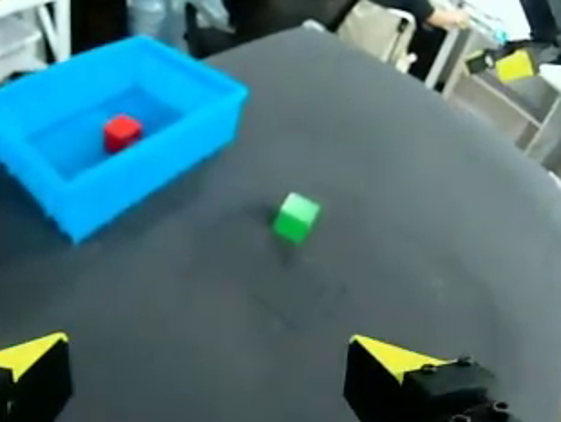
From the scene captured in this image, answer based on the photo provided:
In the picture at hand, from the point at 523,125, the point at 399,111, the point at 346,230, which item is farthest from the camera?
the point at 523,125

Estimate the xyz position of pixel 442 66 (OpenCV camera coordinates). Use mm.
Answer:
(1086, -907, 2202)

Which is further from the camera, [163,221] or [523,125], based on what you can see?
[523,125]

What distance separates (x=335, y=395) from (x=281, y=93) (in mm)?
425

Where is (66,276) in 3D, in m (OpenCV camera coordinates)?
(-0.164, 0.052, 0.260)

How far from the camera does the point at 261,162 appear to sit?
1.395 ft

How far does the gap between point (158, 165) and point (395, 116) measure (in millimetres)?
435

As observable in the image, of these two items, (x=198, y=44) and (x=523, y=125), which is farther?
(x=523, y=125)

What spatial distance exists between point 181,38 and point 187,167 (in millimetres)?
1700

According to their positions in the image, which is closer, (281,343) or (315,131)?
(281,343)

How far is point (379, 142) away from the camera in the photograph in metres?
0.536

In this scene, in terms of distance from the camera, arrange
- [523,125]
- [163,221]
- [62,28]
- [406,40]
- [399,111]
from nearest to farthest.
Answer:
[163,221], [399,111], [62,28], [406,40], [523,125]

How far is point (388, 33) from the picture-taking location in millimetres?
1626

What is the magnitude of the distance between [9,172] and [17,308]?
0.504ft

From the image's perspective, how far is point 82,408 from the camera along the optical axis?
0.200 meters

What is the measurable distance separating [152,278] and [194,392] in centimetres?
9.8

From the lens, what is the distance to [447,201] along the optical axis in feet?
1.618

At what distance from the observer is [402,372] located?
0.239 feet

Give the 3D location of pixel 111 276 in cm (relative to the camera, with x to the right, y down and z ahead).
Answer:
(-13.0, 5.2, 27.5)

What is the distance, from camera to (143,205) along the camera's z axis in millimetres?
333

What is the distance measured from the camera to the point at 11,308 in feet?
0.737

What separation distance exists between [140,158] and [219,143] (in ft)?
0.458

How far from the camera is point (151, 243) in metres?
0.309
